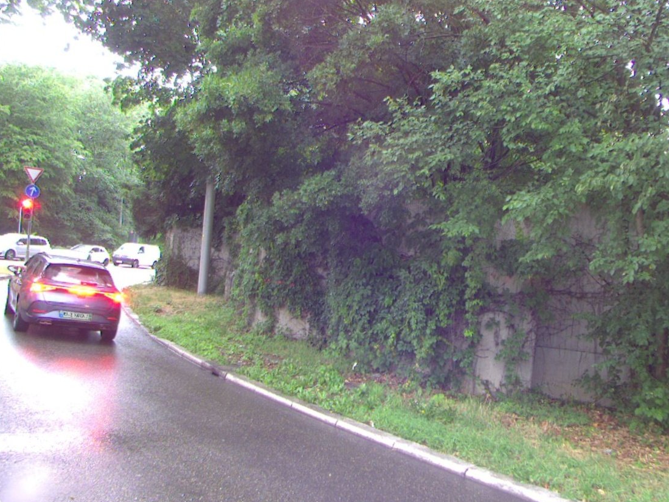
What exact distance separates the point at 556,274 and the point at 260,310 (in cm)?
754

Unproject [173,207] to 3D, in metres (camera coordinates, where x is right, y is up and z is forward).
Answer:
(-6.99, 1.81, 26.91)

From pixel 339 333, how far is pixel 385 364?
1.59 metres

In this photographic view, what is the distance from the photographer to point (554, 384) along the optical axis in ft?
32.0

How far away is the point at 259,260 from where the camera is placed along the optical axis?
14.6 meters

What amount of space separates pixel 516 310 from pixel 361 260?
9.02ft

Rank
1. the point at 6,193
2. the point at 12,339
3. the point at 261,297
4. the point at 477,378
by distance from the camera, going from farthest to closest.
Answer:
the point at 6,193
the point at 261,297
the point at 12,339
the point at 477,378

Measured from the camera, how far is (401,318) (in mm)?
9577

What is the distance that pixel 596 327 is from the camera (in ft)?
26.8

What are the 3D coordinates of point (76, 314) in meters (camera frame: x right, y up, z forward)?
(-4.49, -1.09, 10.70)

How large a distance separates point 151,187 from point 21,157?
106ft

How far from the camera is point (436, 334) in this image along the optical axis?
9107 millimetres

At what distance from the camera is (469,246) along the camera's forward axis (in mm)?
7679

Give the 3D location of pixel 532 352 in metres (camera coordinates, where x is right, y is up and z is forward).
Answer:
(3.12, -1.52, 9.20)

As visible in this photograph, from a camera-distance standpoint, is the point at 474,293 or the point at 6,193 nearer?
the point at 474,293

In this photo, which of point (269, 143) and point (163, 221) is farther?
point (163, 221)

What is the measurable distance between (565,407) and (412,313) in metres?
2.70

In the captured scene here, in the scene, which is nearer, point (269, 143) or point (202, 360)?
point (269, 143)

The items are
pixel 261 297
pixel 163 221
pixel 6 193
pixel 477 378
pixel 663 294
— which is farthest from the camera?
pixel 6 193

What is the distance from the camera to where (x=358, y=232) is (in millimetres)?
10960

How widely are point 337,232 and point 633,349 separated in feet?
15.4

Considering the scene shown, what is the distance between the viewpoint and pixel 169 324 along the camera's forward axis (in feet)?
49.4

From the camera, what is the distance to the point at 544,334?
9917 millimetres
